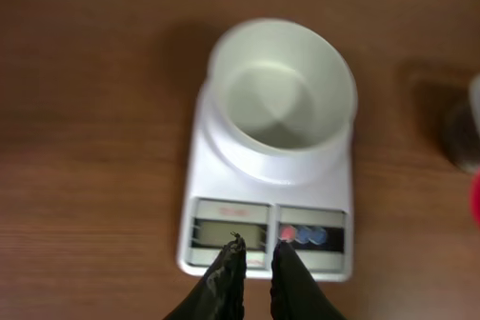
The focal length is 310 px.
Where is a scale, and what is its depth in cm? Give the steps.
Pixel: (268, 192)
Edges: (264, 277), (274, 20)
Apparent size = sqrt((274 - 264)^2 + (277 - 20)^2) = 257 px
True size: about 21.9 cm
Depth = focal length * true size / apparent size = 310 * 21.9 / 257 = 26.4 cm
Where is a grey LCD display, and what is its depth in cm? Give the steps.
Pixel: (214, 230)
Edges: (199, 232), (260, 237)
Apparent size = sqrt((260 - 199)^2 + (237 - 232)^2) = 61 px
True size: about 5.3 cm
Depth = focal length * true size / apparent size = 310 * 5.3 / 61 = 26.9 cm
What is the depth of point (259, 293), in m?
0.269
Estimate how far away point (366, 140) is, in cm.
35.0
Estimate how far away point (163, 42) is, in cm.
33.0
